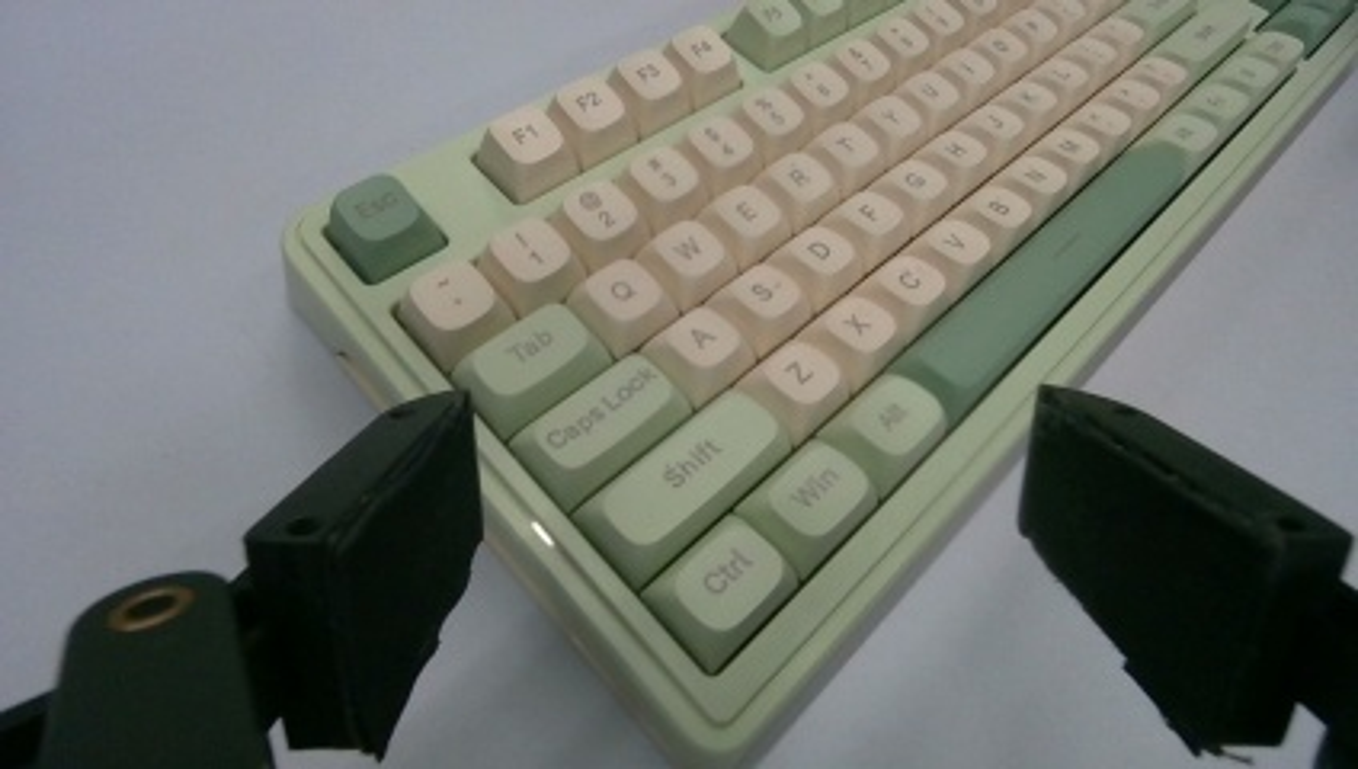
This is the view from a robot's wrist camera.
The distance between the lens and the Ctrl key @ (715, 581) is 11.5 cm.
Side to side, the width of the green Esc key @ (382, 219) is about 1.8 cm.
In this photo, of the green Esc key @ (382, 219) and the long green space bar, the one closer to the camera is the green Esc key.
